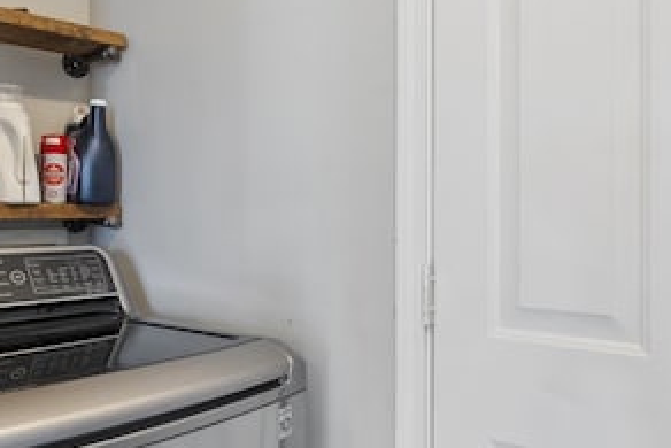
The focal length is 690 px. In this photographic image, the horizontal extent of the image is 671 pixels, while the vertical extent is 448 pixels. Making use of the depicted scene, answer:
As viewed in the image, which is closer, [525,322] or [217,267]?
[525,322]

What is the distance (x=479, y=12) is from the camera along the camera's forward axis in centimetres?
115

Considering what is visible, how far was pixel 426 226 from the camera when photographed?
1219mm

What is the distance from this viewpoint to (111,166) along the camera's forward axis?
69.3 inches

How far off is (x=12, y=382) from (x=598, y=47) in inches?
39.2

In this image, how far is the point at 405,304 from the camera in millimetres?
1230

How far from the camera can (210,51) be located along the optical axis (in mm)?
1582

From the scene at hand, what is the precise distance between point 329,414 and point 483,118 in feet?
2.10

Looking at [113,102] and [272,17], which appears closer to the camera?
[272,17]

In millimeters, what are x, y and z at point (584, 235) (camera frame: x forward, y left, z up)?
(1041, -373, -17)

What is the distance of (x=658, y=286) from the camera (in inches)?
38.1

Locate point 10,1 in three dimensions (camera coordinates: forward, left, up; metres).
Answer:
(1.74, 0.82, 0.56)

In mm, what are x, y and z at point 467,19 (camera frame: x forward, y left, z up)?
(1167, -222, 344)

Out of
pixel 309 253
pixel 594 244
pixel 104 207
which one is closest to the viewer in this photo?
pixel 594 244

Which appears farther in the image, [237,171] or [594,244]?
[237,171]

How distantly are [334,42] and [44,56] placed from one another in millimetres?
903

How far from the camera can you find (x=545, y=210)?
1.08 m

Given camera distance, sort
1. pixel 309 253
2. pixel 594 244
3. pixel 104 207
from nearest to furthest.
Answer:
pixel 594 244, pixel 309 253, pixel 104 207

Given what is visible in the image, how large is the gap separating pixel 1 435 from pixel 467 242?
0.75 m

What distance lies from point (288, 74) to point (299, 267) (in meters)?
0.40

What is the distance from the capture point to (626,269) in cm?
100

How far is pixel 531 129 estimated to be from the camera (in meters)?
1.10

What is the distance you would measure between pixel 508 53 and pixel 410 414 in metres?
0.64
